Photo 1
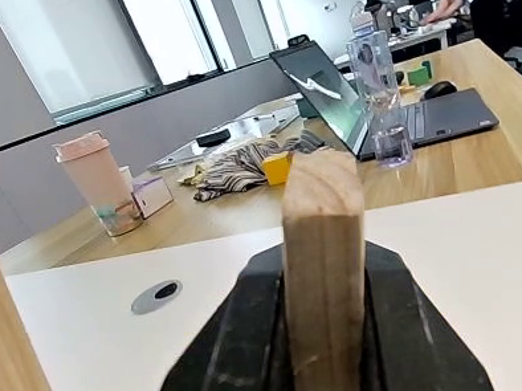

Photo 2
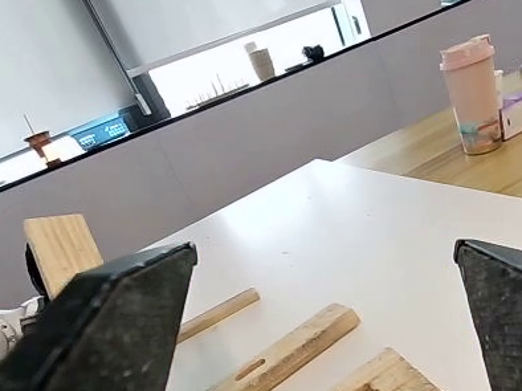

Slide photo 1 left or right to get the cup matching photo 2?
right
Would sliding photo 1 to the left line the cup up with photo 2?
no
